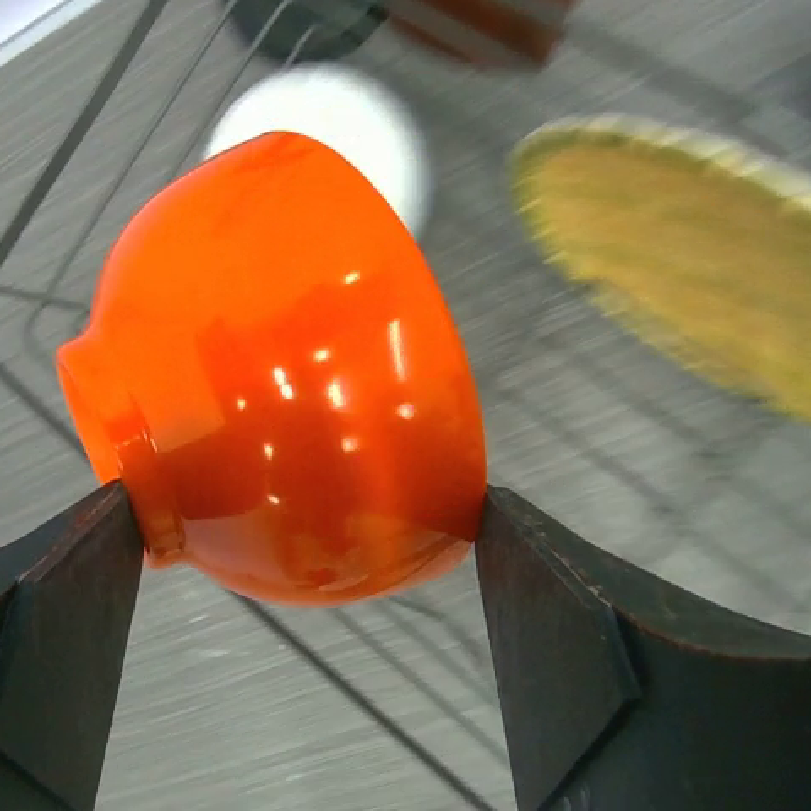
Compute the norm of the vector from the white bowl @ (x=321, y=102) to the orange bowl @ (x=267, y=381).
It's about 24.7cm.
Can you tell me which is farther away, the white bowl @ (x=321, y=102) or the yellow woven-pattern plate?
The farther one is the white bowl.
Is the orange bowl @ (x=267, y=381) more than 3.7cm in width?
yes
